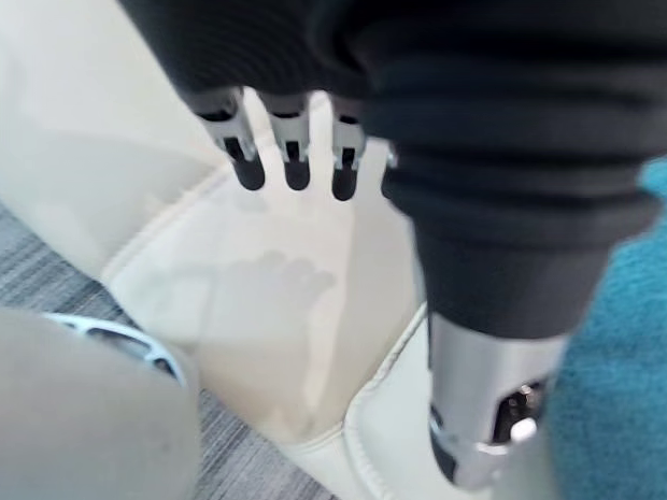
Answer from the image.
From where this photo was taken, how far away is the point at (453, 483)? 9.3 cm
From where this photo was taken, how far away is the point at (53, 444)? 10.7 cm
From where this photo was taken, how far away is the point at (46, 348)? 12.3 cm
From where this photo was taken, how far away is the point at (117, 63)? 19.9 cm
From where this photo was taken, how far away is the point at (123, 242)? 20.1 cm
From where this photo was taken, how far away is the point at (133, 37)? 20.6 cm
